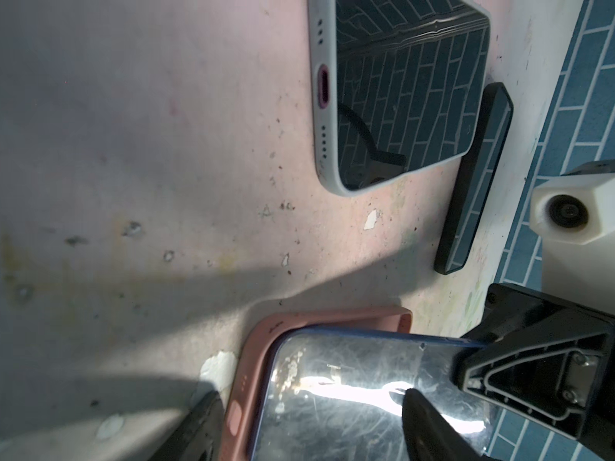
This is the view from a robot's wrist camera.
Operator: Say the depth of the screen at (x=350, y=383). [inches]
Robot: Somewhere near 4.4 in.
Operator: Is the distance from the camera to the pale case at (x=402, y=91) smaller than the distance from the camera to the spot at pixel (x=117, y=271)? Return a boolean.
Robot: False
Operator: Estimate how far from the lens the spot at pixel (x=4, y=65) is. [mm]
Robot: Maybe 48 mm.
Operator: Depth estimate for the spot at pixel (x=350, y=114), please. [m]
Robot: Approximately 0.096 m.
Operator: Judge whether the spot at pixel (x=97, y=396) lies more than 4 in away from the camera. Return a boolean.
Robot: False
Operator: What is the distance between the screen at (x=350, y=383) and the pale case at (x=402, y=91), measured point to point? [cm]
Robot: ~12.2 cm
